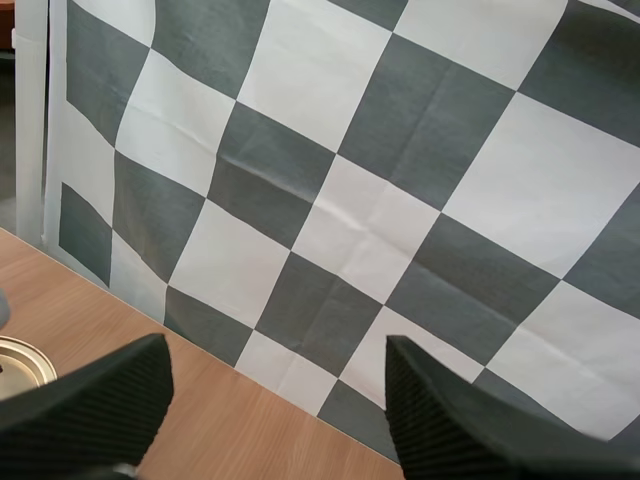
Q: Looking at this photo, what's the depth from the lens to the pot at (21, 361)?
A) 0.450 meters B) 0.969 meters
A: A)
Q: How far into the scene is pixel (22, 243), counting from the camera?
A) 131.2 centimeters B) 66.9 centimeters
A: B)
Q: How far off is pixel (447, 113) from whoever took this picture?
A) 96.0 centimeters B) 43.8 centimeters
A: B)
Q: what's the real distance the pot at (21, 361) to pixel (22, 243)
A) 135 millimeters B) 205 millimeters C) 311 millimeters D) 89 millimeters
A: C)
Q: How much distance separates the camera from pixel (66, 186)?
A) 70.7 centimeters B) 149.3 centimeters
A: A)
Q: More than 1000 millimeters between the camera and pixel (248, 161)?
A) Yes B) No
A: B)
